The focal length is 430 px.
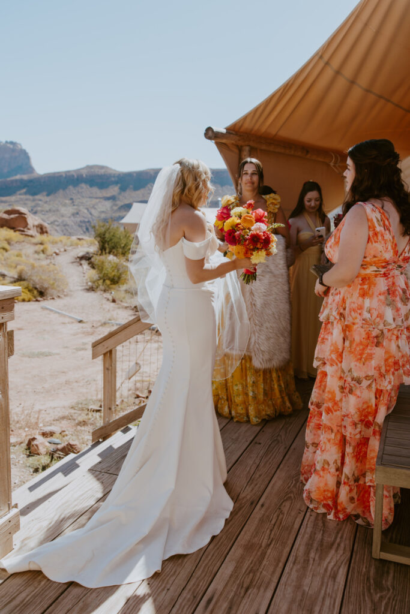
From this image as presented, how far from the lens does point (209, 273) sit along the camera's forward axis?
2.38m

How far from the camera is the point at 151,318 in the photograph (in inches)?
108

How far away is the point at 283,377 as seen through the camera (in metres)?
3.94

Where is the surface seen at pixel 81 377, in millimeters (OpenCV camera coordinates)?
(-2435, 1396, 8469)

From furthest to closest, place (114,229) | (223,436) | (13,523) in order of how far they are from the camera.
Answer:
(114,229) > (223,436) > (13,523)

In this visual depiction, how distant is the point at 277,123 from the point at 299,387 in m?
2.69

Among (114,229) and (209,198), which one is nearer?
(209,198)

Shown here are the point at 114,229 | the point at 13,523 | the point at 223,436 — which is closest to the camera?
the point at 13,523

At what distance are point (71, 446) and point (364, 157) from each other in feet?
15.0

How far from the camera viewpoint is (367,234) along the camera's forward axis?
2225 mm

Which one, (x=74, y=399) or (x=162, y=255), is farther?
(x=74, y=399)

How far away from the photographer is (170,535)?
88.4 inches

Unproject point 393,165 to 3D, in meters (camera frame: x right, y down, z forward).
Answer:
(1.00, -0.75, 2.26)

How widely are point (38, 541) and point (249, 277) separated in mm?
1928

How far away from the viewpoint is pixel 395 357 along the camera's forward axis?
2354mm

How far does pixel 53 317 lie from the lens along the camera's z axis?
12.9m

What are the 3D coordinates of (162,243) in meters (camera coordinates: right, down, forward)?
(-0.23, -0.35, 2.37)

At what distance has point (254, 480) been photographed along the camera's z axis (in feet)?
9.37

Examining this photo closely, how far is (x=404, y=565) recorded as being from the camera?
208 centimetres

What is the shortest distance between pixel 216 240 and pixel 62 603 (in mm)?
1946

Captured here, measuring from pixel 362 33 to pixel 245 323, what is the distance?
226cm

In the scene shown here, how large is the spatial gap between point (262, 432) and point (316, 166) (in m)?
3.26

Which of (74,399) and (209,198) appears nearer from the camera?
(209,198)
